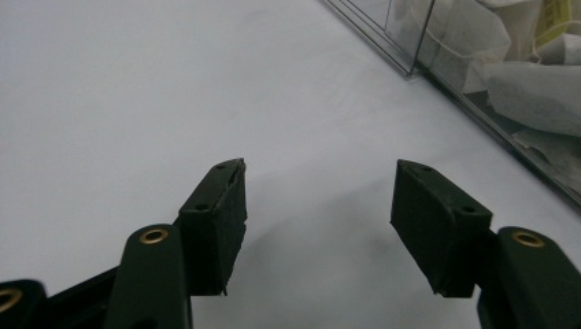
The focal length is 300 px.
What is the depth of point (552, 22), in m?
0.102
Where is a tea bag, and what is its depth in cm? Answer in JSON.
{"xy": [533, 89], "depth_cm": 10.9}
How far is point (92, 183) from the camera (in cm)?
13.7
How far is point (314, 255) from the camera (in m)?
0.111
